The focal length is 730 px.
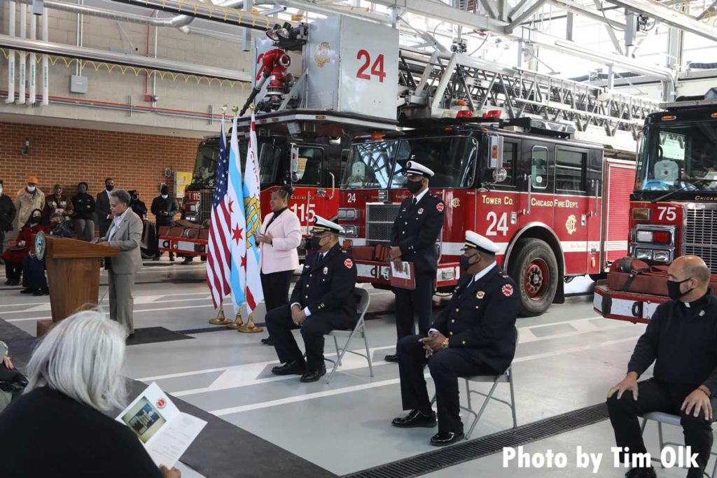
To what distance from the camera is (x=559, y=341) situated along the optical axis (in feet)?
27.0

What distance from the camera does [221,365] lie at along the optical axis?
6641 millimetres

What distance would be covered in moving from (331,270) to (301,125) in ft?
8.96

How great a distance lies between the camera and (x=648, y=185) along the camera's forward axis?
710 cm

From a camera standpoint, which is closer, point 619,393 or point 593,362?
point 619,393

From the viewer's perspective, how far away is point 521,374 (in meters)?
6.62

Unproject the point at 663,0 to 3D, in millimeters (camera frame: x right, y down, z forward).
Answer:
(6208, -4861, 14953)

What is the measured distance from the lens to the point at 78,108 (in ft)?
51.6

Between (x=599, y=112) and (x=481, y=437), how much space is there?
26.9ft

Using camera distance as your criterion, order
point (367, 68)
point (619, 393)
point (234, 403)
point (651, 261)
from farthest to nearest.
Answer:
point (367, 68), point (651, 261), point (234, 403), point (619, 393)

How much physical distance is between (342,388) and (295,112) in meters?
3.45

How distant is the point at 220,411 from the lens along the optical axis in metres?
5.25

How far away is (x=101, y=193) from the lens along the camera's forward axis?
51.0ft

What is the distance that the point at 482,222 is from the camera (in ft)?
28.8

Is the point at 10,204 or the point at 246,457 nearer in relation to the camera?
the point at 246,457

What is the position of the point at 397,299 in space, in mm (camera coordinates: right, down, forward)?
(354, 555, 6695)

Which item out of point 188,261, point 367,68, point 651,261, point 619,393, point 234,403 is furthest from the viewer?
point 188,261

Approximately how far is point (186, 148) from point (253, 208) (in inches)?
476

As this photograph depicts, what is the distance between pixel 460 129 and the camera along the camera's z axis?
8805 millimetres

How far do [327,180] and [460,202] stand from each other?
4564mm

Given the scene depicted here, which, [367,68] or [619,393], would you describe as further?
[367,68]

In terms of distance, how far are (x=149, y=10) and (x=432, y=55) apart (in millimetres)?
10124

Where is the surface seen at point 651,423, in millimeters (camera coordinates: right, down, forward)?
(2119, 1332, 5312)
